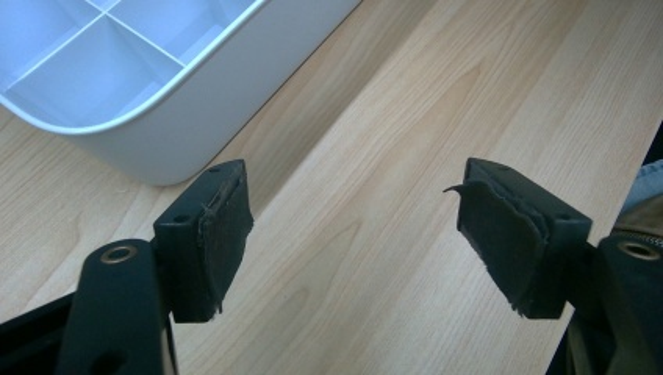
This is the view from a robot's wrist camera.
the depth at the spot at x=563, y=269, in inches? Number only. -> 2.8
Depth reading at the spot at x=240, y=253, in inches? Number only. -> 3.8
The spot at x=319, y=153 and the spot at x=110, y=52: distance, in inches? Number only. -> 5.1
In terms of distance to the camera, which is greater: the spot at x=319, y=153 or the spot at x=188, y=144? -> spot at x=319, y=153
